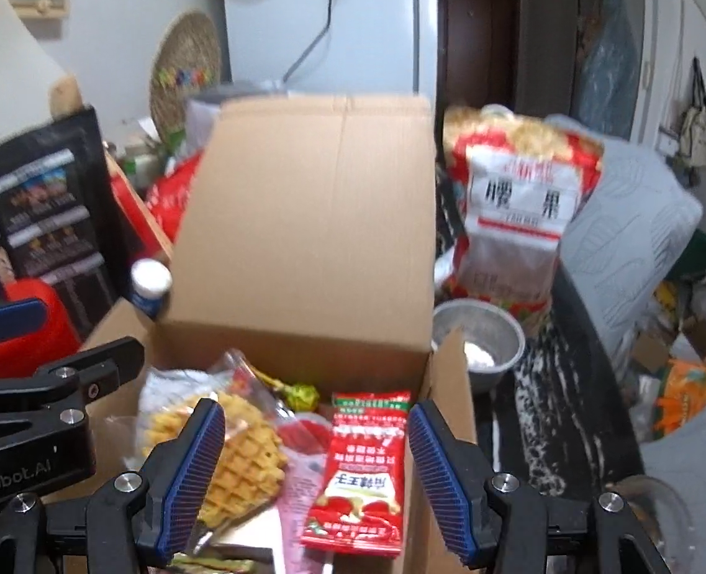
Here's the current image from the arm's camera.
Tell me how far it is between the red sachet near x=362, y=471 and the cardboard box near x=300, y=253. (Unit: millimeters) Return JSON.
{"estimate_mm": 176}
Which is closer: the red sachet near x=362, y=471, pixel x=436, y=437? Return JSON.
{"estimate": "pixel x=436, y=437"}
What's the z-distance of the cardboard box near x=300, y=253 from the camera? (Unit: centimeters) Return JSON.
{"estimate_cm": 31}
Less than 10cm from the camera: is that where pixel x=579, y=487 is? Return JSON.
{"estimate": false}
